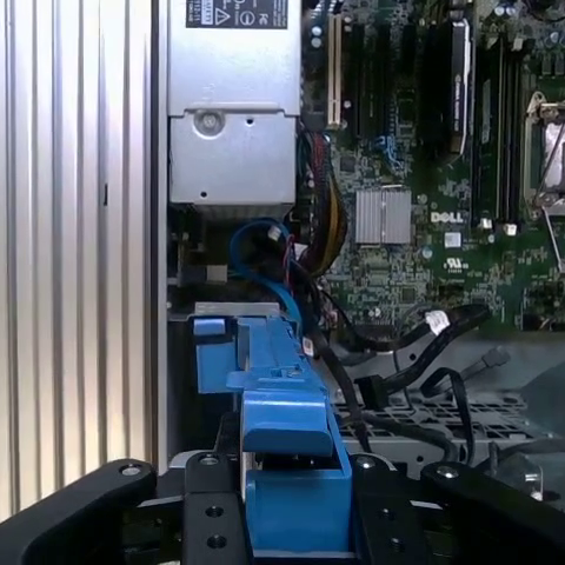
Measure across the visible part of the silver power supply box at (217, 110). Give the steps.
Physical size ≈ 6.4 cm
Endpoints: (168, 110), (299, 110)
Size in pixels = 299 − 168 = 131 px
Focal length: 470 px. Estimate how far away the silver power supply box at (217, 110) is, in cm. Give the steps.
Distance = focal length × physical size / size in pixels = 470 × 6.4 / 131 = 23.0 cm
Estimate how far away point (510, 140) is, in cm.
36.3
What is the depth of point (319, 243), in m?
0.307
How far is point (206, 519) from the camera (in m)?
0.087
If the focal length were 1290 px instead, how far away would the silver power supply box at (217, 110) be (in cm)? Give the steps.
Distance = focal length × physical size / size in pixels = 1290 × 6.4 / 131 = 63.0 cm
